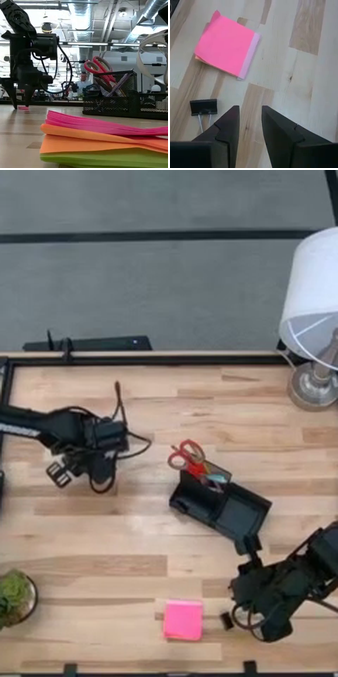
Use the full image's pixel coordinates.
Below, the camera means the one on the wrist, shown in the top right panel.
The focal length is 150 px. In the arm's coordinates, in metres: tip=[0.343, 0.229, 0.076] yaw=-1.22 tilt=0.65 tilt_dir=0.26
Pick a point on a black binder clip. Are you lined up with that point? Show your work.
Black binder clip: pixel (203, 108)
Going straight down, the gripper lands at: (240, 119)
Error right in the picture ≈ -0.047 m
Error up in the picture ≈ 0.012 m
Picture right, in the arm's axes = (cos(yaw), sin(yaw)) = (cos(-1.22), sin(-1.22)) = (0.344, -0.939)
Picture up, in the arm's axes = (-sin(yaw), cos(yaw)) = (0.939, 0.344)
Move = error right × picture right + error up × picture up = -0.047 × (0.344, -0.939) + 0.012 × (0.939, 0.344) = (-0.005, 0.048) m
Goal = tip + move = (0.343, 0.229) + (-0.005, 0.048) = (0.338, 0.277) m
Length of the move = √((-0.005)² + 0.048²) = 0.048 m
Lined up (within 0.02 m)? 0.048 ≥ 0.02, so no
